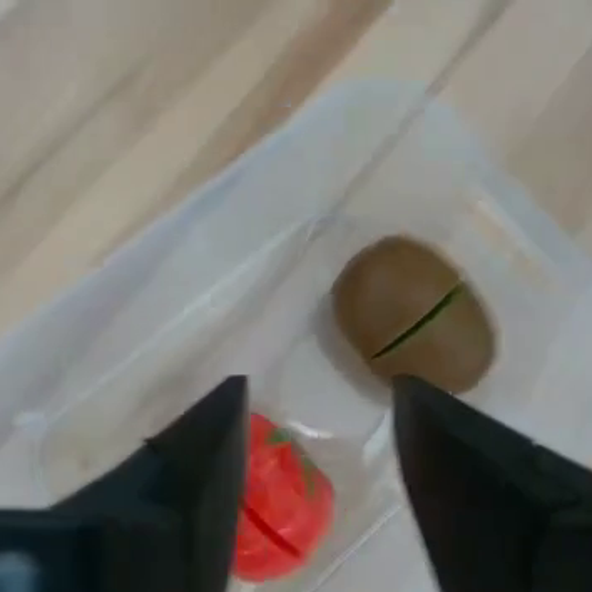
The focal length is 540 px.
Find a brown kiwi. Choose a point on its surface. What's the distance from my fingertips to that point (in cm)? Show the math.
Where the fingertips would meet: pixel (320, 394), depth ≈ 10.9 cm
Brown kiwi: pixel (413, 315), depth ≈ 18.9 cm
Ahead = object depth - fingertip depth = 18.9 - 10.9 = 8.0 cm
Right of the fingertips ≈ 4.1 cm
Down from the fingertips ≈ -1.4 cm
Total distance = sqrt(ahead^2 + right^2 + down^2) = sqrt(8.0^2 + 4.1^2 + (-1.4)^2) = 9.1 cm
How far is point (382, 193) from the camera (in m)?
0.246
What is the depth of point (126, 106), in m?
0.245
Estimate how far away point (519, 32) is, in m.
0.270
